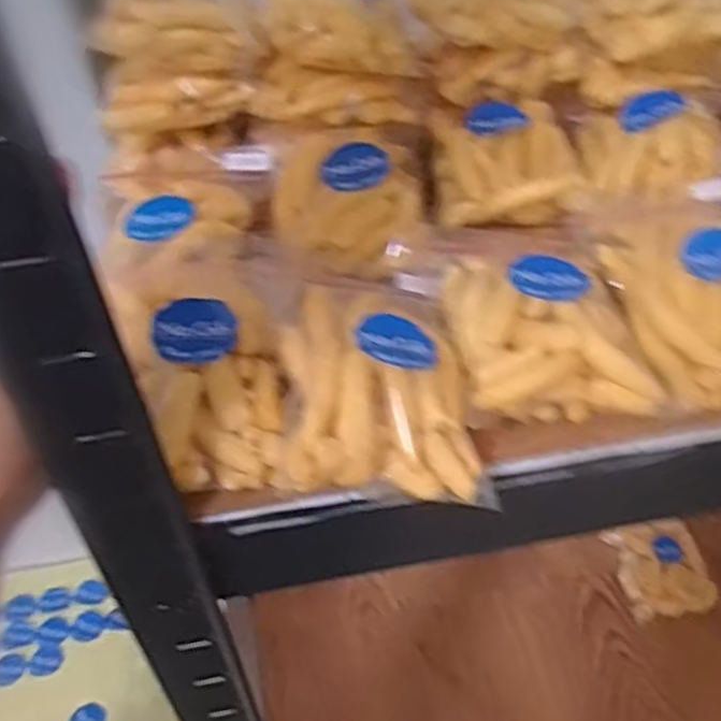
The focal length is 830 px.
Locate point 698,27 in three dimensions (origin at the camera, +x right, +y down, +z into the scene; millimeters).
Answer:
(142, -139, 355)

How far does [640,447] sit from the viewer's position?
27.7 centimetres

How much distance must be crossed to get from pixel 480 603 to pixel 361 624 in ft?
0.35

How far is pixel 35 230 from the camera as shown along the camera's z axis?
0.615 feet

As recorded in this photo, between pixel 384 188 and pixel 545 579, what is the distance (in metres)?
0.49

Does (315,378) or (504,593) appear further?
(504,593)

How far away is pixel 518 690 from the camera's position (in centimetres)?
65.3

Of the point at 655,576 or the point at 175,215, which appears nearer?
the point at 175,215

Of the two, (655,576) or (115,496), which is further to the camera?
(655,576)

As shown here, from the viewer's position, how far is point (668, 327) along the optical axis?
29.0cm

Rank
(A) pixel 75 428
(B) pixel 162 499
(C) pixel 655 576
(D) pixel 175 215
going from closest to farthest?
(A) pixel 75 428
(B) pixel 162 499
(D) pixel 175 215
(C) pixel 655 576

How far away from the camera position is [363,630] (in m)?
0.70

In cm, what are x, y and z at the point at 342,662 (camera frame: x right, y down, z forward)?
(-1.5, 25.0, 67.2)

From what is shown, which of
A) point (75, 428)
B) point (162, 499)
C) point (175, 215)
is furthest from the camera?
point (175, 215)

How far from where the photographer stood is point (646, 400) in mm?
268

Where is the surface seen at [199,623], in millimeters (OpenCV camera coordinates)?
(-60, 99, 306)

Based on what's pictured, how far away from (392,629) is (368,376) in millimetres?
496

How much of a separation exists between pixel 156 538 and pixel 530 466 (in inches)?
4.88

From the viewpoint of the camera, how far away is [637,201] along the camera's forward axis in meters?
0.35

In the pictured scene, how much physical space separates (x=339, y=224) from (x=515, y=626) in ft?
1.56

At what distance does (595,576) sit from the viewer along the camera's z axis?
2.352 feet

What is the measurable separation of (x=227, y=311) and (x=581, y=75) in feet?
0.68

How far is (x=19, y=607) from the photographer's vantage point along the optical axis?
69.0 cm
